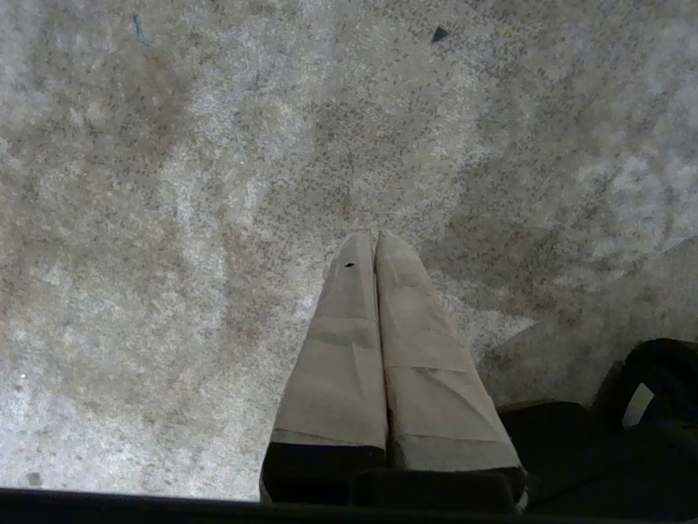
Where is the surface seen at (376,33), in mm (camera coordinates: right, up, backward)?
(22, 188, -392)

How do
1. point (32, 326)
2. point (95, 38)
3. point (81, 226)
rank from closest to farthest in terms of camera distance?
point (95, 38) → point (81, 226) → point (32, 326)

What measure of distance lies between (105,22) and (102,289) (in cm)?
24.7

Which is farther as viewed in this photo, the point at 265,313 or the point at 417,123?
the point at 265,313

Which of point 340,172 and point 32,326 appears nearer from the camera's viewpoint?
point 340,172

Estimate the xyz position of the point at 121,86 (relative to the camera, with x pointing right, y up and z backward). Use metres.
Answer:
(-0.199, 0.153, -0.403)

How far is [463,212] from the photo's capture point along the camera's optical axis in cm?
44.5

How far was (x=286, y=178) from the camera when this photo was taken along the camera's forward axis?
43.2 centimetres

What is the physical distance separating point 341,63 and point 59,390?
456mm

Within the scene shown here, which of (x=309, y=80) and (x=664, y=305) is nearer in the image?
(x=309, y=80)

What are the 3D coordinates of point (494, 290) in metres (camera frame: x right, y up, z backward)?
(0.143, -0.028, -0.472)

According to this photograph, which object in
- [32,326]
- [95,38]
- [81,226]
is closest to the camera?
[95,38]

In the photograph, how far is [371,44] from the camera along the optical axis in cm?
39.5

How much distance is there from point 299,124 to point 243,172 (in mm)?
67

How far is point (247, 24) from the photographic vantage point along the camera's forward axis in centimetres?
38.8

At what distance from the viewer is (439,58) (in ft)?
1.31

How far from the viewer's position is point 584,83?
0.41 m

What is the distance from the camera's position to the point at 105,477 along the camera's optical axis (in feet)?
1.79

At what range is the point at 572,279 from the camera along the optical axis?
46.9 centimetres

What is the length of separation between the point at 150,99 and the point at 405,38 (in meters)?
0.23

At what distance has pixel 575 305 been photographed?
1.569 feet

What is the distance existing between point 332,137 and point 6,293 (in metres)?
0.37

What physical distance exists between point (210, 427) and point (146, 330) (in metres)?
0.14
